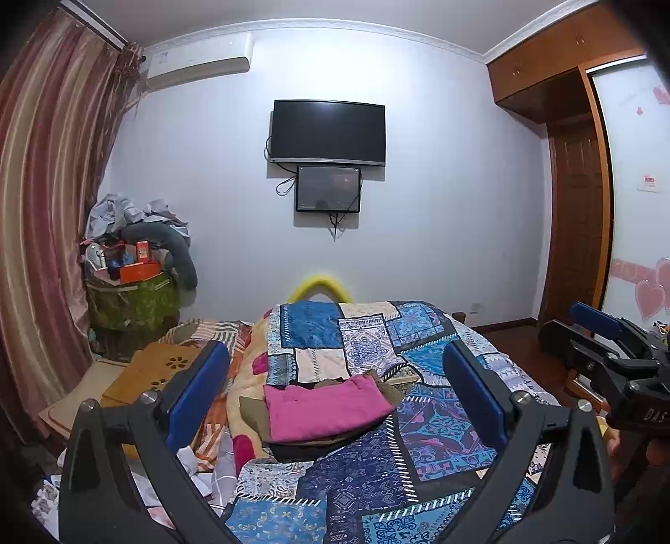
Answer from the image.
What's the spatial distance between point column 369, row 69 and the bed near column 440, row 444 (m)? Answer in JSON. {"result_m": 2.07}
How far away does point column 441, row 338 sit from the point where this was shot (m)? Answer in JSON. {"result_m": 0.81}
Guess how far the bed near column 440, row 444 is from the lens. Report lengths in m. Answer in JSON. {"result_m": 0.34}
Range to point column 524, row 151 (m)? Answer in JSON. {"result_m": 1.70}
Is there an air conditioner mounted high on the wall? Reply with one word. Yes
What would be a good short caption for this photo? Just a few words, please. Robot grippers in a cluttered bedroom
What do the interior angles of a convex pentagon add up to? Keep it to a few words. 540 degrees
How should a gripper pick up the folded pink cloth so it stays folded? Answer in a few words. Grip all layers, lift gently
